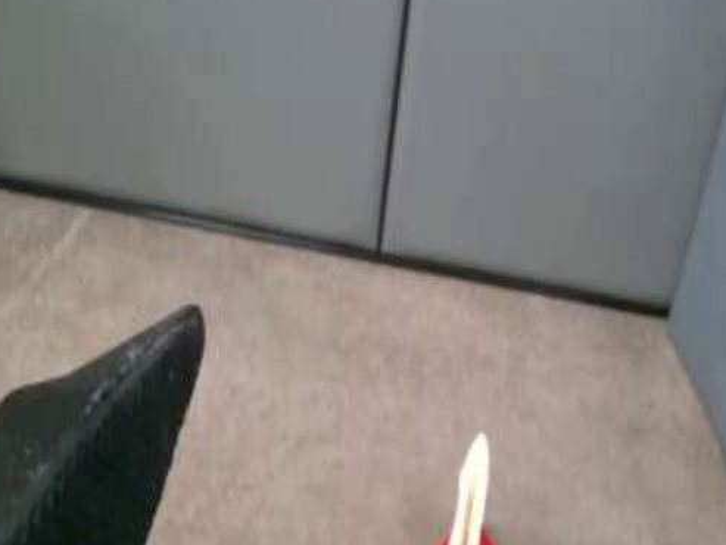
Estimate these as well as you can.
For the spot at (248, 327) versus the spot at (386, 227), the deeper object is the spot at (386, 227).
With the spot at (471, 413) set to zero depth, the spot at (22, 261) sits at 11.1 cm.
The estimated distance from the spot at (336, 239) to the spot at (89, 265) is 30.0 cm.
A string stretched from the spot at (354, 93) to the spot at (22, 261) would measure 40.0 cm.
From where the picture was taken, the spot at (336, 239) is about 98.0 cm away.
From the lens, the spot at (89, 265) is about 86.1 cm away.
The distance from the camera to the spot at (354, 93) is 90.1 cm.
